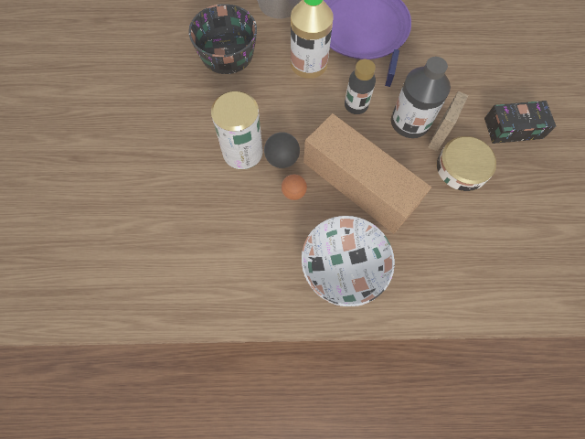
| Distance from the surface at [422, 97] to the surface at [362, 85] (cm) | 9.7 centimeters |
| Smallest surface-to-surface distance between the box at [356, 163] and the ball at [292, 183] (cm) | 3.1 centimeters |
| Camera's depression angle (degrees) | 69° |
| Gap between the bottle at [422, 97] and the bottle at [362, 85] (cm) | 4.2 centimeters |
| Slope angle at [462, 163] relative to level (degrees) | 0° |
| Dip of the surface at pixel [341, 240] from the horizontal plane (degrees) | 35° |
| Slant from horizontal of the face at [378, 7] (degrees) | 1° |
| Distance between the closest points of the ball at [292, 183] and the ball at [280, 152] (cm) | 1.5 centimeters |
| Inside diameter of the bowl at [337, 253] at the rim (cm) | 12.5 centimeters |
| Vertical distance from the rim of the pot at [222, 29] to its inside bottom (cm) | 5.3 centimeters |
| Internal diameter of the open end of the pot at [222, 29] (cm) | 10.9 centimeters |
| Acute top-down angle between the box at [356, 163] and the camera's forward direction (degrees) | 50° |
